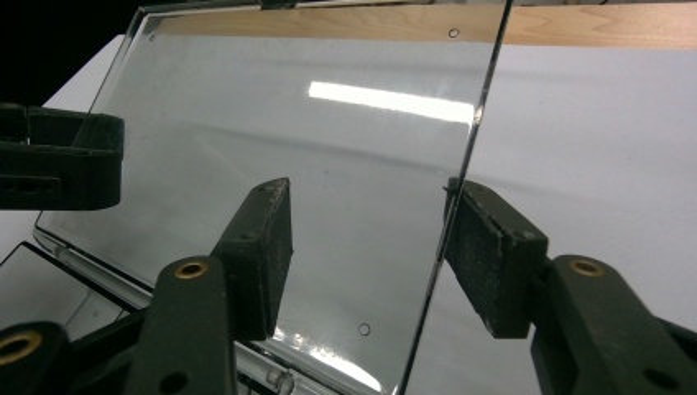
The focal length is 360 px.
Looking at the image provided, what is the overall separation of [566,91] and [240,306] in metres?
0.184

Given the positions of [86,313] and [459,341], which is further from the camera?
[86,313]

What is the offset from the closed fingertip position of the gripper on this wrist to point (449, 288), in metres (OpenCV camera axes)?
(0.028, 0.027, 0.016)

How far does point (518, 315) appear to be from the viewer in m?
0.068

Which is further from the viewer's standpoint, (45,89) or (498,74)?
(45,89)

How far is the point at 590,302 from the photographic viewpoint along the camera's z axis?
5.7cm

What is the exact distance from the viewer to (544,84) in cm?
18.3

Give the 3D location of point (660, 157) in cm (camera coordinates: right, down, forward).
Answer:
(12.6, -1.6, 14.3)

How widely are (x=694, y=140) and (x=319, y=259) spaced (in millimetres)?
159

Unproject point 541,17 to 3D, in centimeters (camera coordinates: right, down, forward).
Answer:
(13.9, -12.9, 25.5)

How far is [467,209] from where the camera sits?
3.29 inches

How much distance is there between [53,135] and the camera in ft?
0.558

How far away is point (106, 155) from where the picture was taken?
0.411ft

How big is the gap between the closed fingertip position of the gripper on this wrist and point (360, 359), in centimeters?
4.7

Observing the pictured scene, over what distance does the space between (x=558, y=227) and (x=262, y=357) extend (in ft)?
0.391

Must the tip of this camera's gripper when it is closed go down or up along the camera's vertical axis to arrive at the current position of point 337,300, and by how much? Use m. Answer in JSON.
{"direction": "down", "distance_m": 0.032}

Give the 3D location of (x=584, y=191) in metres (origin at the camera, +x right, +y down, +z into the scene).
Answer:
(0.096, -0.002, 0.145)

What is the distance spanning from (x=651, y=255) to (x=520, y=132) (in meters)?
0.073

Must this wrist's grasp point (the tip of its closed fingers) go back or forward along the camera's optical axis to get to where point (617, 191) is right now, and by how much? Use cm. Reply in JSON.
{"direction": "forward", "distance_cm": 2.8}

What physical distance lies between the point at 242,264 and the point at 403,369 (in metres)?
0.086

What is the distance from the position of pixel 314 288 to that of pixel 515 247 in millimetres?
89

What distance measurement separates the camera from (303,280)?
0.144 meters

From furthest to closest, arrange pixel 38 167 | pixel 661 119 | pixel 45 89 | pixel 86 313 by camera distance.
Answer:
1. pixel 45 89
2. pixel 86 313
3. pixel 661 119
4. pixel 38 167

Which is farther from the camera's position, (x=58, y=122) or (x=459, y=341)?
(x=58, y=122)

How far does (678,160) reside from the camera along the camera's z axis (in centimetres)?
14.0

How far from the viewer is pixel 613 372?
0.147ft

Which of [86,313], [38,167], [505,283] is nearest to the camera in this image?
[505,283]
